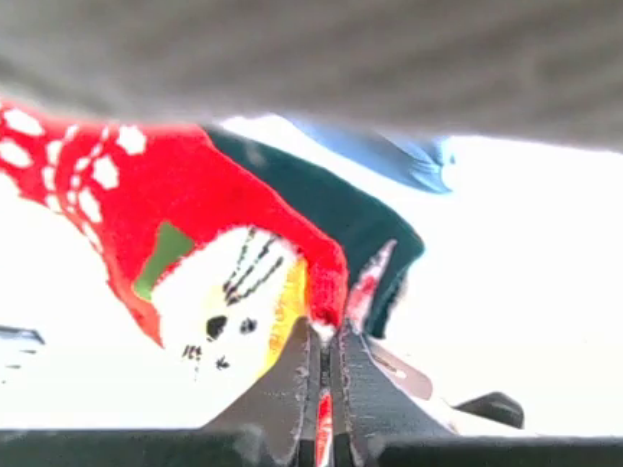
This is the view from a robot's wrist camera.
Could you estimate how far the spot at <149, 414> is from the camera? Its depth is about 0.768 meters.
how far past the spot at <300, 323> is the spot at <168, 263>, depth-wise It's 0.046 meters deeper.
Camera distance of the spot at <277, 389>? 0.091 meters.
